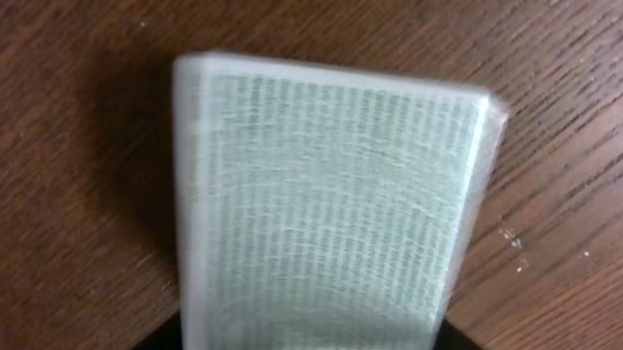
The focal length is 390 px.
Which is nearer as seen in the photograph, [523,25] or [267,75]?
[267,75]

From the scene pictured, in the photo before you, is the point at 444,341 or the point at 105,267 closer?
the point at 444,341

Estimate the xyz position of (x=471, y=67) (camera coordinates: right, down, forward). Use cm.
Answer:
(3.7, -2.5, 9.0)

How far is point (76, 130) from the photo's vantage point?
0.295 ft

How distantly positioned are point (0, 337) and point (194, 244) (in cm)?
8.3

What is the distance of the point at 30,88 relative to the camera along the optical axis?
8.7 cm

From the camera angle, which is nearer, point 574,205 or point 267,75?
point 267,75

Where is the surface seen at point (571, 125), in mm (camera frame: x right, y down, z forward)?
(63, -12, 94)

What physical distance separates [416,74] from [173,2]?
55mm

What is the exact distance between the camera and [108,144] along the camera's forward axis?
9.0 cm

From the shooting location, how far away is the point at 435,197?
7.0cm

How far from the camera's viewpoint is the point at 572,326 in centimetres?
11.0

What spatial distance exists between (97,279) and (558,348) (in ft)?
0.44

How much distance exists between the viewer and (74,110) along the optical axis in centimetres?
8.9

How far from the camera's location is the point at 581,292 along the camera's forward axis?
0.351 ft

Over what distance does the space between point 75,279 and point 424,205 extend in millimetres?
92

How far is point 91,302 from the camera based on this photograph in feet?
0.34

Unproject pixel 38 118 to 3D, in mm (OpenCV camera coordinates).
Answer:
(-64, -13, 89)

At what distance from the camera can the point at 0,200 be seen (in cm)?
9.5

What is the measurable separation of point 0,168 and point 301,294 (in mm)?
80
